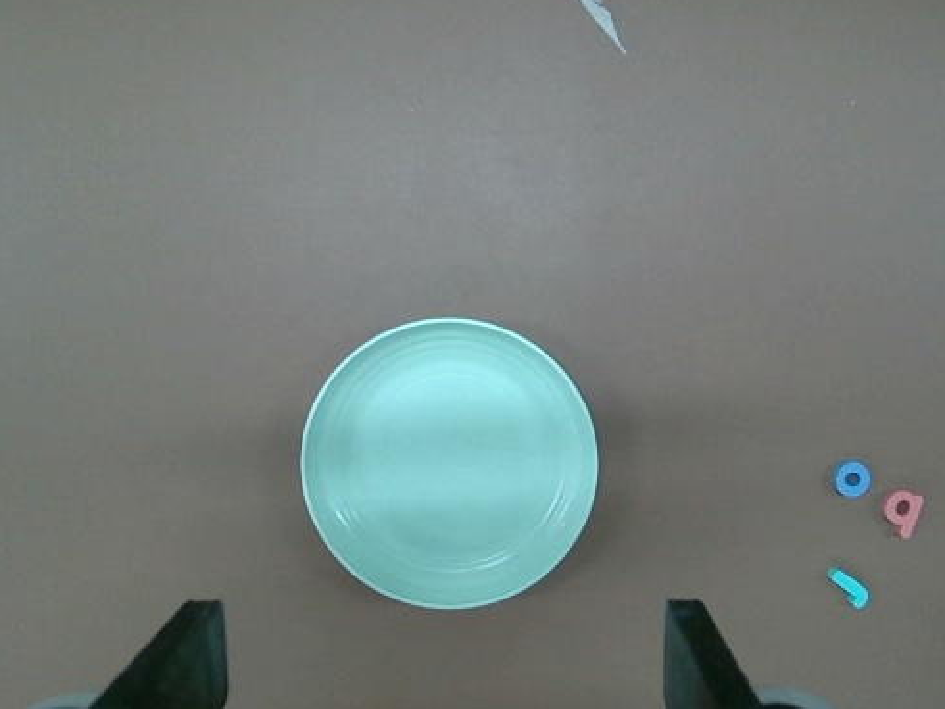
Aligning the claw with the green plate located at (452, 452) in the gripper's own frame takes 0.7 inches left and 2.0 inches down.
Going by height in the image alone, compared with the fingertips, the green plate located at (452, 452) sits higher.
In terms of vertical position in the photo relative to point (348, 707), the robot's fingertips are further up.
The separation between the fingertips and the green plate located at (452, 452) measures 13.9 inches.
